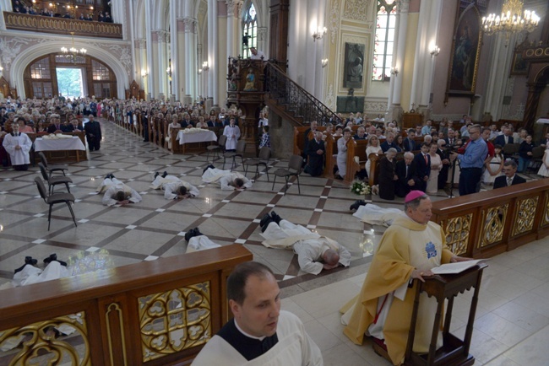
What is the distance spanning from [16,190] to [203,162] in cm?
515

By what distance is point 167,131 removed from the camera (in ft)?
46.4

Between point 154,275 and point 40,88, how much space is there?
35231 mm

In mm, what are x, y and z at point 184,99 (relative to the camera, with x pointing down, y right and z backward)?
(-5365, -5742, -23938)

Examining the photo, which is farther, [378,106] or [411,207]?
[378,106]

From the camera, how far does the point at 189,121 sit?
579 inches

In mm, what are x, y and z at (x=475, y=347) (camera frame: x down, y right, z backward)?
(1446, 1756, -3283)

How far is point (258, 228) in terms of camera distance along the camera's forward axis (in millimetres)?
6473

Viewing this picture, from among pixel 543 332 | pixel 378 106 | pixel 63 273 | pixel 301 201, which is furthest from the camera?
pixel 378 106

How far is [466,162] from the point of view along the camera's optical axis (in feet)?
23.2

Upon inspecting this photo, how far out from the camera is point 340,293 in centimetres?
421

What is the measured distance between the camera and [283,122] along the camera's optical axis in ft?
43.1

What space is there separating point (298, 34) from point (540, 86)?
1030 cm

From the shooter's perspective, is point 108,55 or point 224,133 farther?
point 108,55

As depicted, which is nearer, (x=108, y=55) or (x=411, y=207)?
(x=411, y=207)

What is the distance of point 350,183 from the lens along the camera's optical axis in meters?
9.70

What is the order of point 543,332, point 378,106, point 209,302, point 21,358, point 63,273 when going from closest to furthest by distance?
point 21,358 < point 209,302 < point 543,332 < point 63,273 < point 378,106

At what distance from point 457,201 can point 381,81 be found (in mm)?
18228

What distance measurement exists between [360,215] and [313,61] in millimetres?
9201

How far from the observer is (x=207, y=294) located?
8.68ft

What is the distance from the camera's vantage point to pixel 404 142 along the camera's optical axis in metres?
10.1

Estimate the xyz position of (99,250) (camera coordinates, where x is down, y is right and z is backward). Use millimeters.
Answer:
(1001, -2581, -5523)

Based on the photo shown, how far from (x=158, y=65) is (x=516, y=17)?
25.0 meters
